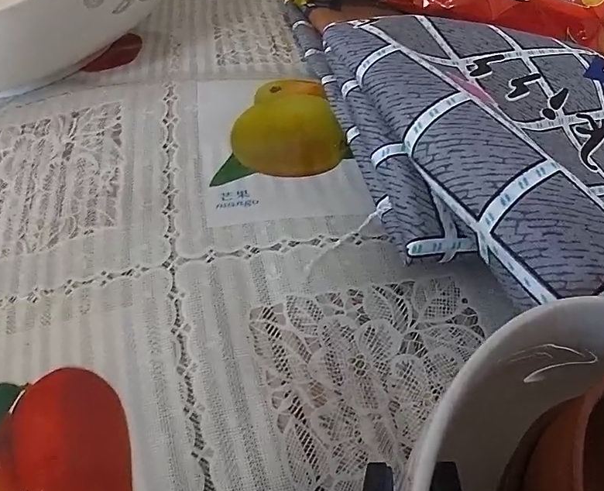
Looking at this photo, is the red chip bag at (541,4) or the spot at pixel (351,222) farther from where the picture was taken?
Answer: the red chip bag at (541,4)
I'd like the distance from the camera to the fruit-print tablecloth at (108,252). A rough figure will do.
Answer: 0.17m
Looking at this photo, what's the depth of the spot at pixel (218,402)? A rough figure will do.
Answer: 0.14m
Depth reading at the spot at pixel (227,101)? A rough figure will do.
Answer: 0.22m
Which one's further back, the spot at pixel (534,266) or the spot at pixel (221,286)?
Answer: the spot at pixel (221,286)
